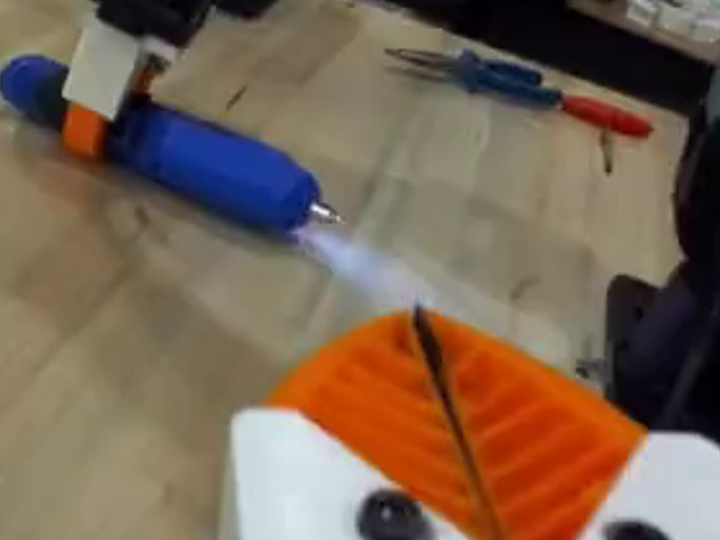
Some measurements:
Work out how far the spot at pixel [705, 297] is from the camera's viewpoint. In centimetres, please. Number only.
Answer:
48
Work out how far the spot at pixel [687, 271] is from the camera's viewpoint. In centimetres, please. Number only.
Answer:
50
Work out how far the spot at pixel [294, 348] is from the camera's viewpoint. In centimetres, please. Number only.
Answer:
47
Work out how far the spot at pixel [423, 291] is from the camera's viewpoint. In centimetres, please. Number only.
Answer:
55
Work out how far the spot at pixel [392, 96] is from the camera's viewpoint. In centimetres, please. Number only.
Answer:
78
